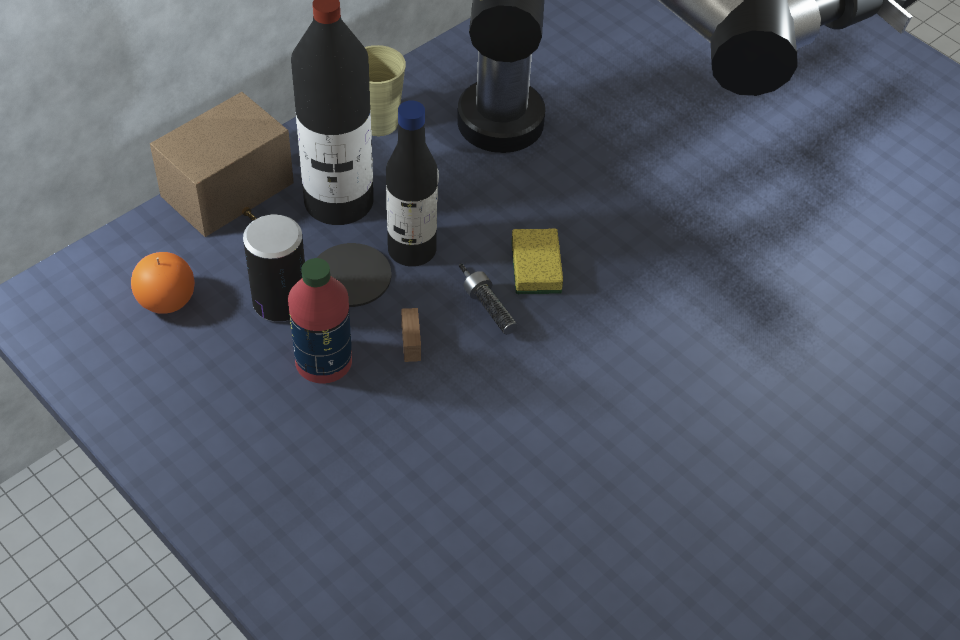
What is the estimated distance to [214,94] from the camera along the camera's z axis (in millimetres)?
2263

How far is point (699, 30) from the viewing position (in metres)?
1.47

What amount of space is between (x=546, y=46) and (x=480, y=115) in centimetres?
20.7

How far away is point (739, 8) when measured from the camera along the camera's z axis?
4.718 ft

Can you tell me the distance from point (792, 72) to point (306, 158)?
1.907 ft

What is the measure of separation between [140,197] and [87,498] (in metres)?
0.57

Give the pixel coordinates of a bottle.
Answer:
(411, 191)

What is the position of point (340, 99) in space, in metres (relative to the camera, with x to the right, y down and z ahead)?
(-0.158, -0.250, 1.588)

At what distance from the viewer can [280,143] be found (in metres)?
1.72

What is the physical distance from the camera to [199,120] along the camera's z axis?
5.652 ft

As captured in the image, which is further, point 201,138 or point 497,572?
point 201,138

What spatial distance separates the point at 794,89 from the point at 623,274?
1.407ft

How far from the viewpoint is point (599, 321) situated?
1.67 m

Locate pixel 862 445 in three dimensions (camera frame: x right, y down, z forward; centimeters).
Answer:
(42.8, 14.1, 157.1)

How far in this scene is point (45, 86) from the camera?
2006 millimetres

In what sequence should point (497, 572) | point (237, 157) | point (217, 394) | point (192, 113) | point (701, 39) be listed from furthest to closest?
point (192, 113) → point (701, 39) → point (237, 157) → point (217, 394) → point (497, 572)

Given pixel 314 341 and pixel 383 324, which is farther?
pixel 383 324

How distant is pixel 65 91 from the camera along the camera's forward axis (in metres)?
2.04

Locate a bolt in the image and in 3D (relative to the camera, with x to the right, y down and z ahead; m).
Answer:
[489, 301], at (0.011, -0.022, 1.651)
